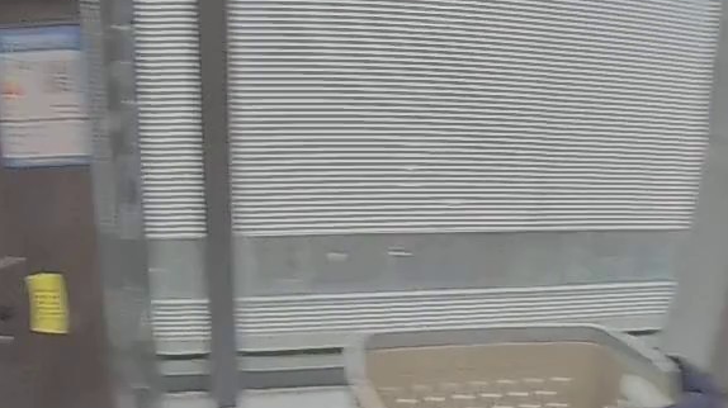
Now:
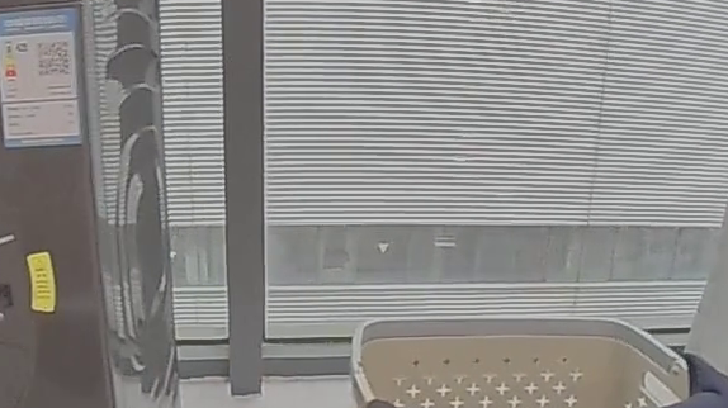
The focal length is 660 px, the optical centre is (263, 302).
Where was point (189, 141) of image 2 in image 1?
[161, 156]
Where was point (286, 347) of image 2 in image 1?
[262, 360]
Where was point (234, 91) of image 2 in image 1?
[207, 105]
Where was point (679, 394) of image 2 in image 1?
[668, 395]
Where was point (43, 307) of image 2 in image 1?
[52, 328]
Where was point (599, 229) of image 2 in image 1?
[566, 235]
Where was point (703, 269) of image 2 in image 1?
[659, 271]
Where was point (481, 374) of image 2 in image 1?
[471, 381]
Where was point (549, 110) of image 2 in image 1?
[517, 120]
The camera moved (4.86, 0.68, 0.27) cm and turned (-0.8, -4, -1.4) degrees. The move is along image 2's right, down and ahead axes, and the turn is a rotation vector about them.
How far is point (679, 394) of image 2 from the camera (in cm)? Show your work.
In image 1: (668, 395)
Lens distortion: too large to triangulate
Depth by eye ≈ 66.0 cm
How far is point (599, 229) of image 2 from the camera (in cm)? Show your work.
In image 1: (566, 235)
Lens distortion: too large to triangulate
Depth by eye ≈ 138.4 cm
